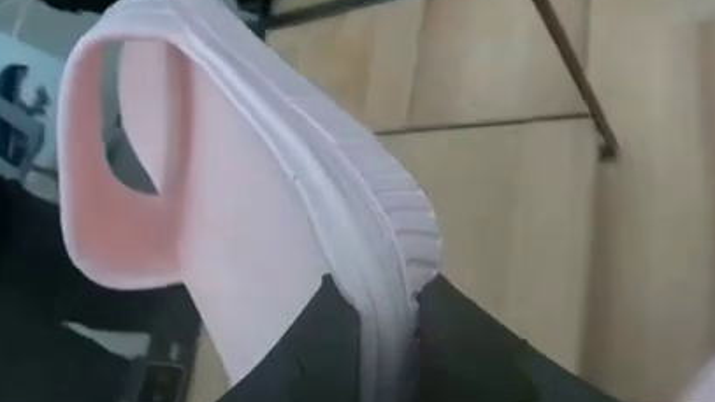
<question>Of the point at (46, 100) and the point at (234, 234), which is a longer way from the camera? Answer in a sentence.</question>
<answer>Of the point at (46, 100) and the point at (234, 234), the camera is farther from the point at (46, 100).</answer>
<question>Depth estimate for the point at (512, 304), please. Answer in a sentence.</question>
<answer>The distance between the lens and the point at (512, 304) is 32.6 cm.</answer>
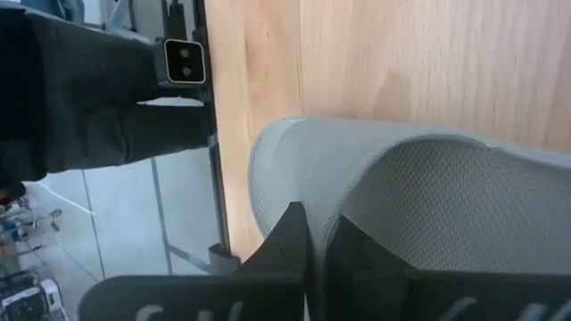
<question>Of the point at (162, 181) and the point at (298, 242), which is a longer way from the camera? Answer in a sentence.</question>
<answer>Of the point at (162, 181) and the point at (298, 242), the camera is farther from the point at (162, 181).</answer>
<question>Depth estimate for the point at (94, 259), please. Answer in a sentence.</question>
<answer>The distance between the lens and the point at (94, 259) is 344.1 cm.</answer>
